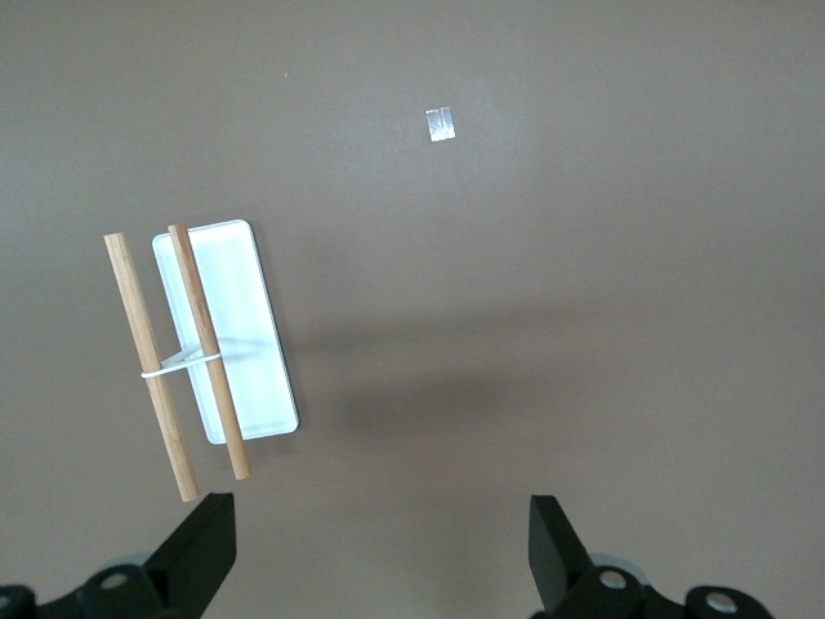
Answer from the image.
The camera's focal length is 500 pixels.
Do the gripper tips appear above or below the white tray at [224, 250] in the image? In the image, the gripper tips are below the white tray at [224, 250].
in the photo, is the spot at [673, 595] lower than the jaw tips Yes.
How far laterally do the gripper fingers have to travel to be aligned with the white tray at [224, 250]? 7.6 in to the left.
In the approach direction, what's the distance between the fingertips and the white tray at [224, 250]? Estimated 14.5 in.
